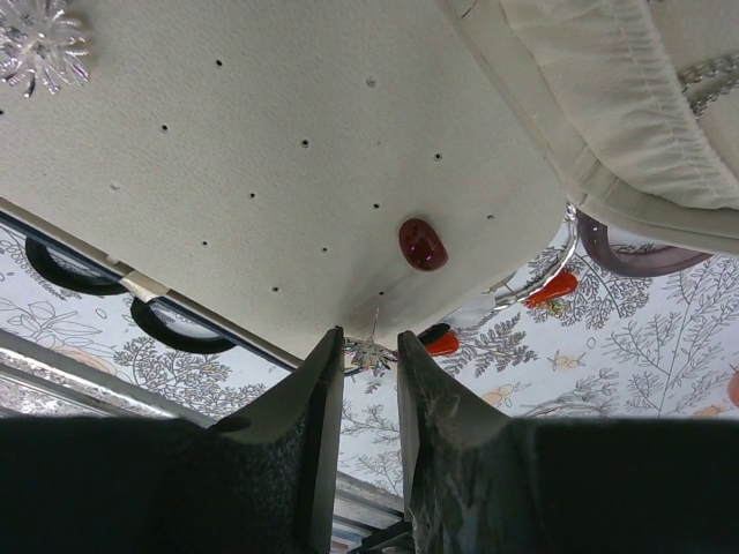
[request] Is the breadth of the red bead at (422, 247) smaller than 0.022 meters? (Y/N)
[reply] Y
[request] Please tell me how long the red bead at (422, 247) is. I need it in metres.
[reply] 0.016 meters
